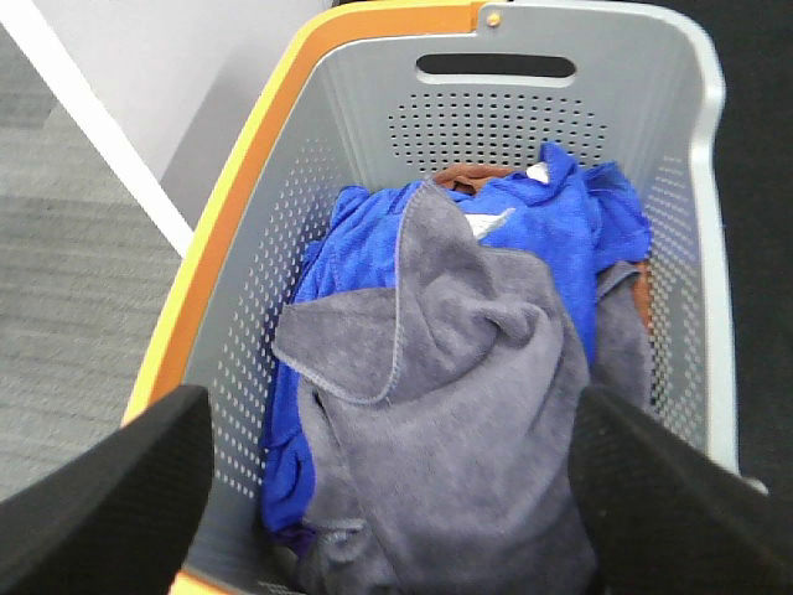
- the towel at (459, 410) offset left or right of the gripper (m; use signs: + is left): -0.038
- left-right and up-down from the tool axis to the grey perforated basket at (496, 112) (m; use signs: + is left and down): (-0.085, -0.018)
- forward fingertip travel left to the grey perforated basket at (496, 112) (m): 0.387
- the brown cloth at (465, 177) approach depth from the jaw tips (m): 0.409
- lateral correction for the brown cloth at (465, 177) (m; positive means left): -0.066
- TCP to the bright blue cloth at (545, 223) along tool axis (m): 0.336
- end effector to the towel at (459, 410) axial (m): 0.185
